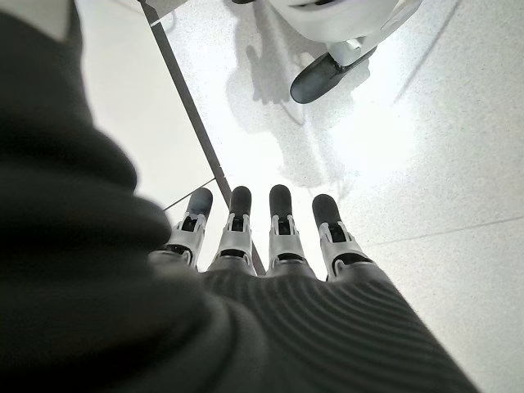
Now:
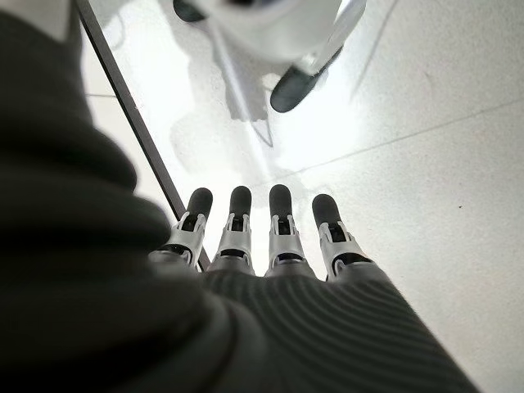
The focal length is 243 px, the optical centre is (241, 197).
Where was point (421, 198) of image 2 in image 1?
[517, 280]
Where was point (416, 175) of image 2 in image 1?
[514, 258]
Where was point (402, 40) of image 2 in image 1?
[508, 127]
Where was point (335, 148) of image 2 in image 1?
[425, 225]
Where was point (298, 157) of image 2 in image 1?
[382, 229]
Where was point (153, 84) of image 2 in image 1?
[239, 156]
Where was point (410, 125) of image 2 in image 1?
[512, 209]
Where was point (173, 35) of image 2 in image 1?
[260, 114]
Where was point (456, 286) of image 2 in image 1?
out of view
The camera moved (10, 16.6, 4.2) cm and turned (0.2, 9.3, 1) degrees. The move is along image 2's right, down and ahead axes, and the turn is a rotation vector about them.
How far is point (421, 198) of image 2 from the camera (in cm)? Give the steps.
In image 1: (517, 280)
Lens distortion: too large to triangulate
Estimated depth ≈ 53.7 cm
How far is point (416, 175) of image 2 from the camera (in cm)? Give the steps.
In image 1: (514, 258)
Lens distortion: too large to triangulate
Estimated depth ≈ 52.6 cm
